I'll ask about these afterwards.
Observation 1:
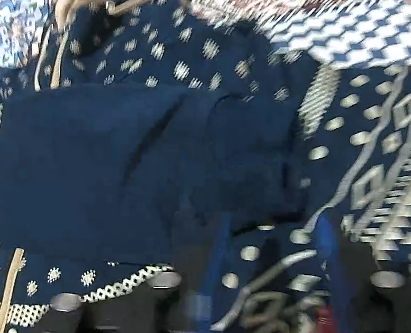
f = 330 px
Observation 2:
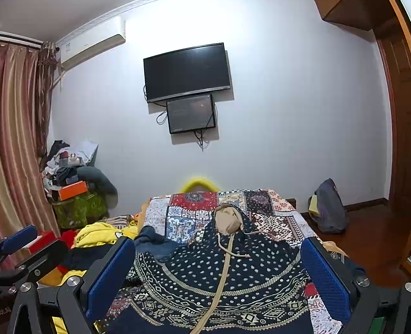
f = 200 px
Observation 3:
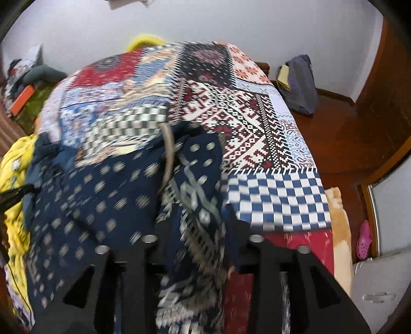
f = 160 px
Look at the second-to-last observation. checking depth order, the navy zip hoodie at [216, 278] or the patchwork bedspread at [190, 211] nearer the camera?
The navy zip hoodie
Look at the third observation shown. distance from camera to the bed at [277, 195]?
19.9cm
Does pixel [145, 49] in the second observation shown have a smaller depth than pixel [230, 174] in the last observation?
No
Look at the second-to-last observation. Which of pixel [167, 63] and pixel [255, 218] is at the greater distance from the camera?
Pixel [167, 63]
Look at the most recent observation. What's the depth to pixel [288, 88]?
90.5cm
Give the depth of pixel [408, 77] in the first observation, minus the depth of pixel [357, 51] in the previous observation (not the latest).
-114.3cm
